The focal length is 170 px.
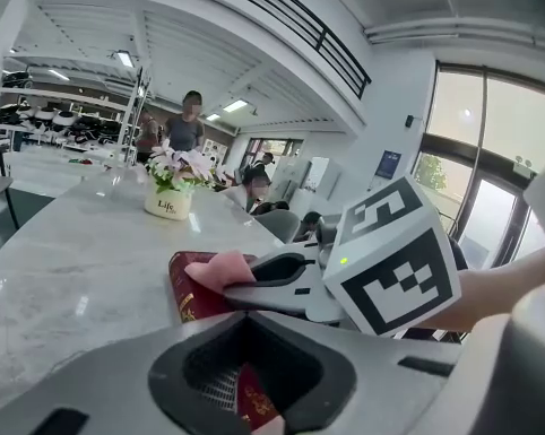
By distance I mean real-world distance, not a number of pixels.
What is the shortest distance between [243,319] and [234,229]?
0.462m

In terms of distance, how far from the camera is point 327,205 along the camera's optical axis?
3248mm

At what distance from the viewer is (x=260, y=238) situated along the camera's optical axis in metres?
0.569

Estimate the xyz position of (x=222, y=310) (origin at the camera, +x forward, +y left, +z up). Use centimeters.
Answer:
(16.2, 5.2, -10.0)

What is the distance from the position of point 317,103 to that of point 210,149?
358.4 centimetres

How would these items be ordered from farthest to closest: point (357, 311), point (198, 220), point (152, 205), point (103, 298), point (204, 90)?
1. point (204, 90)
2. point (198, 220)
3. point (152, 205)
4. point (103, 298)
5. point (357, 311)

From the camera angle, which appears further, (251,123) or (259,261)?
(251,123)

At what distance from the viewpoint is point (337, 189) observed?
10.357 feet

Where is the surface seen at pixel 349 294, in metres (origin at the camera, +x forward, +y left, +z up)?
(0.083, -0.042, -0.039)

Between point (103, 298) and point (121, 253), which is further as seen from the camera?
point (121, 253)

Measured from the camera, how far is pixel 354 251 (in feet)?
0.282

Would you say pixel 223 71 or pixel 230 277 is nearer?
pixel 230 277

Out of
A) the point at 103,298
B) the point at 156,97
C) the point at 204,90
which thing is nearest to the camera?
the point at 103,298

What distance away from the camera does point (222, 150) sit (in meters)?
5.041

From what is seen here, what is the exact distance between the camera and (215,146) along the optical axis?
4.928 metres

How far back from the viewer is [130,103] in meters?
1.219

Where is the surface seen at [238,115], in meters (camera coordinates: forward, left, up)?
(4.851, 0.977, 3.193)

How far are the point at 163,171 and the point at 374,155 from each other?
3.280m

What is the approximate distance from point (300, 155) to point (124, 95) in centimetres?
539.2

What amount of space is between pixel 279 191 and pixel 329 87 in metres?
2.139

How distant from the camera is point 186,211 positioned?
429mm

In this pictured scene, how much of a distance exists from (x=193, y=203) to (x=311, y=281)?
587 mm

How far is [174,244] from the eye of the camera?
1.003 feet
